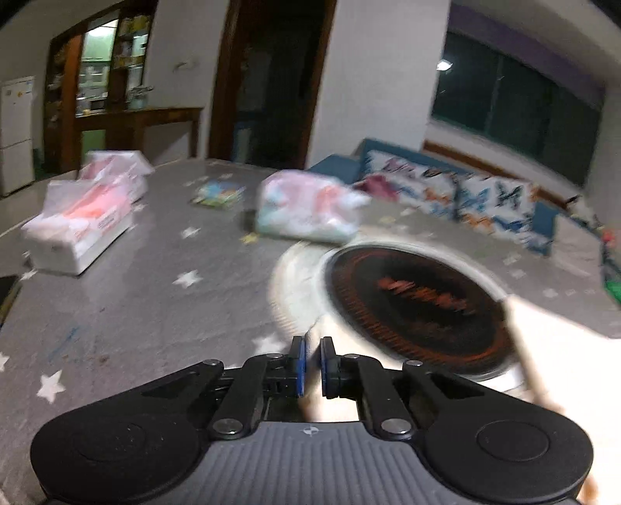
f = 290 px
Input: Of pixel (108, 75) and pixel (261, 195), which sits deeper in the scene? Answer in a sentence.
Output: Pixel (108, 75) is more distant.
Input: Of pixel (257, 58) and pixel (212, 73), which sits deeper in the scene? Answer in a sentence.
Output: Pixel (257, 58) is more distant.
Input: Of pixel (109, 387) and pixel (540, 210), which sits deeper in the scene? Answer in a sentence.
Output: Pixel (540, 210) is more distant.
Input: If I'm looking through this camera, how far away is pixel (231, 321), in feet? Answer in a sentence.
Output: It's roughly 0.7 feet from the lens.
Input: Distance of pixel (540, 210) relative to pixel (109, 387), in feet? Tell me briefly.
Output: 7.7 feet
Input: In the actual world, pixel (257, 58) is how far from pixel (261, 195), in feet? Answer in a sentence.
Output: It's about 12.5 feet.
